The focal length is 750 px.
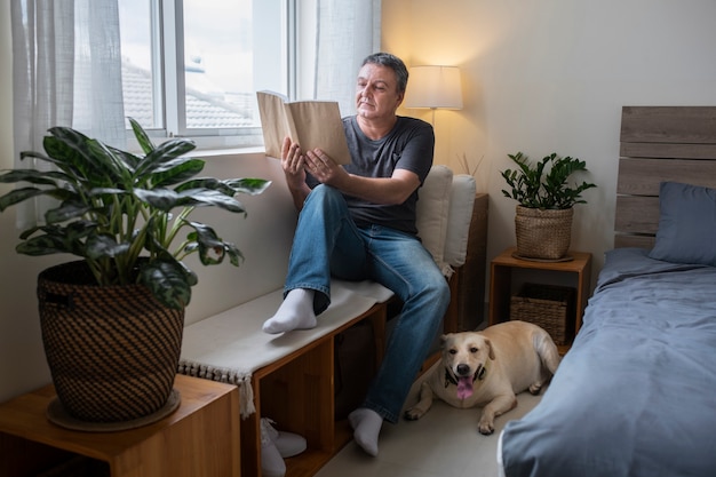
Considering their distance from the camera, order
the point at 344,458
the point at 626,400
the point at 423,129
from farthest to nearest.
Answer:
the point at 423,129 → the point at 344,458 → the point at 626,400

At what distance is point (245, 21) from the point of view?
2756 millimetres

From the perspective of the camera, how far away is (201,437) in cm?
164

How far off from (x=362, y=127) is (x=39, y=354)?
1.46 meters

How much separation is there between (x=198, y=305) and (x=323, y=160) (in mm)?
589

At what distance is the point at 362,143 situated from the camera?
278 cm

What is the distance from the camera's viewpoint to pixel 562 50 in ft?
11.2

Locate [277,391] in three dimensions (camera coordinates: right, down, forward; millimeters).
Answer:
(-246, 467, 2275)

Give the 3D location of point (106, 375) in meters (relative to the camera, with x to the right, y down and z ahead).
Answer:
(-0.51, 0.28, 1.51)

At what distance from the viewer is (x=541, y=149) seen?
3.49 metres

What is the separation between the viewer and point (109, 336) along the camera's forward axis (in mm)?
1485

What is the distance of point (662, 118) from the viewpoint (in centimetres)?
319

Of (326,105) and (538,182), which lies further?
(538,182)

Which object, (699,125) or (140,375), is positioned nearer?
(140,375)

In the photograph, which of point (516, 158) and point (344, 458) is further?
point (516, 158)

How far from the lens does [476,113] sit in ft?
11.8

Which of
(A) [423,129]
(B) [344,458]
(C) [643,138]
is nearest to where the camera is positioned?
(B) [344,458]

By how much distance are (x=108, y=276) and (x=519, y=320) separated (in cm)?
203

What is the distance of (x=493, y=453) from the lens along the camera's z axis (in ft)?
7.33

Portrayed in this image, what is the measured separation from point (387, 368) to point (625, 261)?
1191mm

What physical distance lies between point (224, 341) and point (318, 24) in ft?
4.71

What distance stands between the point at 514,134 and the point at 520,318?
873 mm

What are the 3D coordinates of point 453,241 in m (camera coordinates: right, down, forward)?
(0.38, 0.01, 2.98)
